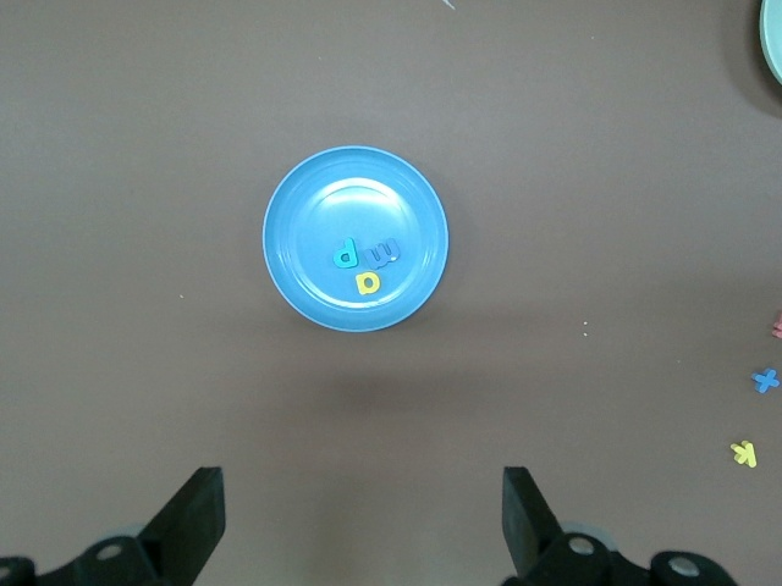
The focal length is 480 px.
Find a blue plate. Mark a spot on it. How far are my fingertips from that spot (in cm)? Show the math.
Where the fingertips would meet: pixel (365, 477), depth ≈ 16.4 cm
Blue plate: pixel (354, 225), depth ≈ 51.8 cm
Ahead = object depth - fingertip depth = 51.8 - 16.4 = 35.4 cm
Right of the fingertips ≈ -3.3 cm
Down from the fingertips ≈ -14.2 cm
Distance = sqrt(ahead^2 + right^2 + down^2) = sqrt(35.4^2 + (-3.3)^2 + (-14.2)^2) = 38.3 cm
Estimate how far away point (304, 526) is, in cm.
59.1
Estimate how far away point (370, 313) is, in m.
0.528
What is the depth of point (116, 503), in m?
0.586
